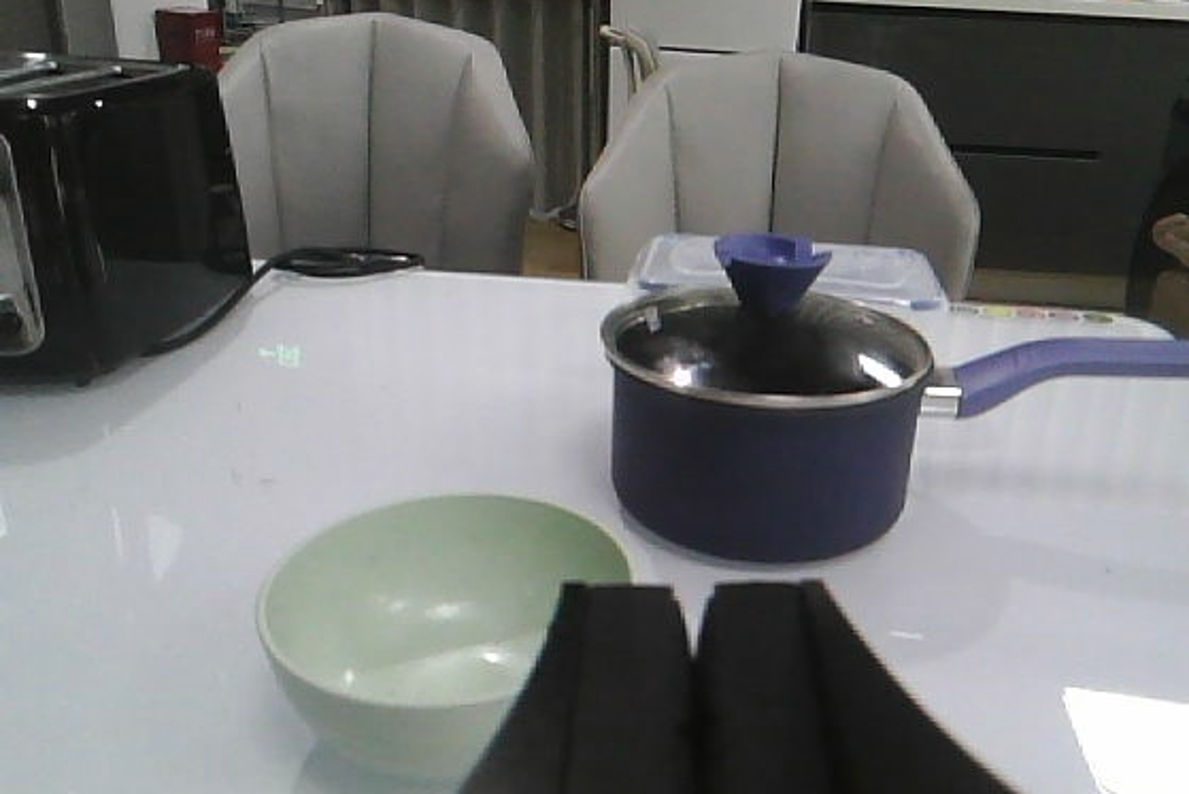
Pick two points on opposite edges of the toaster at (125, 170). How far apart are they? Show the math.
Real size ~ 21.4 cm
Edge pixels: (125, 60), (125, 360)
Size in the image = 360 - 60 = 300 px
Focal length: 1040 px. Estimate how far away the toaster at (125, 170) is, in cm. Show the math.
Depth = focal length * real size / size in the image = 1040 * 21.4 / 300 = 74.2 cm
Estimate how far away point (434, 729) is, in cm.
33.5
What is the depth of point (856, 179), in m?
1.35
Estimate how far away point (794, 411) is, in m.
0.47
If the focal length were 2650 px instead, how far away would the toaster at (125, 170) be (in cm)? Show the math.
Depth = focal length * real size / size in the image = 2650 * 21.4 / 300 = 189.0 cm
